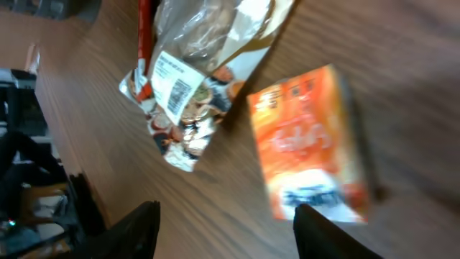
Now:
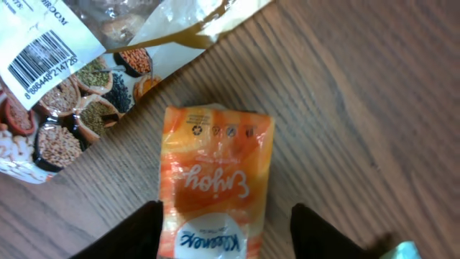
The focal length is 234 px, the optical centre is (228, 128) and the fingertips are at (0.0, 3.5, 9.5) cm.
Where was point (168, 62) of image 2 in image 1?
[244, 67]
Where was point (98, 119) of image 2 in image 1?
[210, 119]
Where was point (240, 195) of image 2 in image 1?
[324, 146]
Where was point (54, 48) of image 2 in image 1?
[180, 87]
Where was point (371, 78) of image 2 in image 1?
out of view
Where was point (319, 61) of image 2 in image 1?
out of view
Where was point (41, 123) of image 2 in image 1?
[184, 130]
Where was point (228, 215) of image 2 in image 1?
[320, 170]
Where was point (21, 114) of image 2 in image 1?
[175, 130]
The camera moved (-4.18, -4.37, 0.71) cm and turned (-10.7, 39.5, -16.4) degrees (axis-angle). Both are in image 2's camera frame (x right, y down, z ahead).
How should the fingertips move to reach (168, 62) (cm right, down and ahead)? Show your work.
In image 1: (244, 67)
Lens distortion: small
Without the rotation = (244, 67) rotated by (10.7, -39.5, 16.4) degrees = (89, -20)
Shift in y = -20 - 62 = -82 px
Pixels from centre = -20 - 128 = -148 px
Depth = (focal length × move down - pixels from centre × move ahead) / shift = (234 × (-4.37) - (-148) × 0.71) / (-82) = (-1022.58 - (-105.08)) / (-82) = -917.5 / (-82) = 11.2 cm
Right of the camera = (x - centre x) × depth / focal length = (168 - 228) × 11.2 / 234 = -2.9 cm
Down from the camera = (y - centre y) × depth / focal length = (62 - 128) × 11.2 / 234 = -3.2 cm
From the fingertips = (right, down, depth) - fingertips = (-2.9, -3.2, 11.2) - (0.0, 3.5, 9.5) = (-2.9, -6.7, 1.7) cm
Between the fingers? no
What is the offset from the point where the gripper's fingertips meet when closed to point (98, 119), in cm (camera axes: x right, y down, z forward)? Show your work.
In image 1: (210, 119)
Lens distortion: small
Without the rotation = (210, 119) rotated by (10.7, -39.5, 16.4) degrees = (15, 24)
Shift in y = 24 - 119 = -95 px
Pixels from centre = 24 - 128 = -104 px
Depth = (focal length × move down - pixels from centre × move ahead) / shift = (234 × (-4.37) - (-104) × 0.71) / (-95) = (-1022.58 - (-73.84)) / (-95) = -948.74 / (-95) = 10.0 cm
Right of the camera = (x - centre x) × depth / focal length = (98 - 228) × 10.0 / 234 = -5.6 cm
Down from the camera = (y - centre y) × depth / focal length = (119 - 128) × 10.0 / 234 = -0.4 cm
From the fingertips = (right, down, depth) - fingertips = (-5.6, -0.4, 10.0) - (0.0, 3.5, 9.5) = (-5.6, -3.9, 0.5) cm
Between the fingers? no
